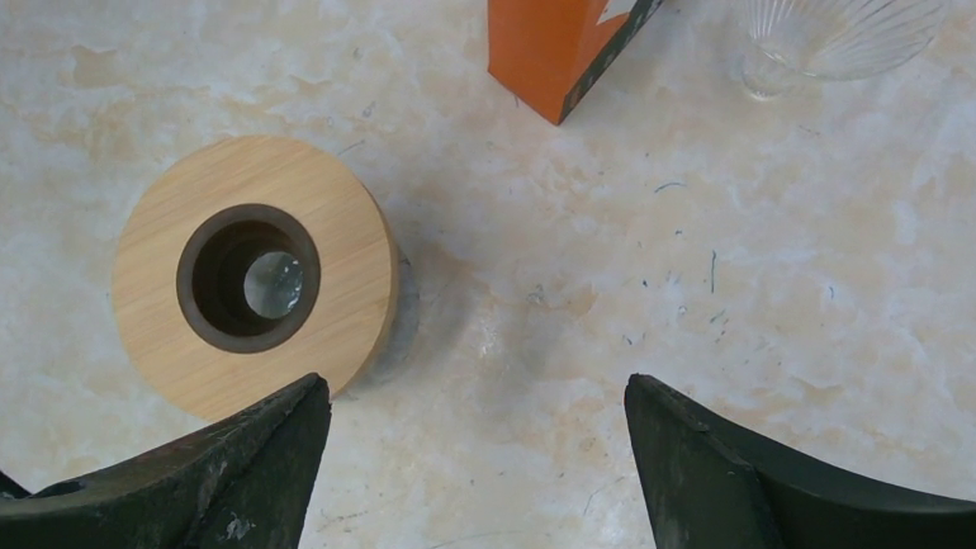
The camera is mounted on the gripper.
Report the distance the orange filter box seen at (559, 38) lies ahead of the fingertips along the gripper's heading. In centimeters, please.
16.0

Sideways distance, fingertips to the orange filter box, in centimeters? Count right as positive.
+3.2

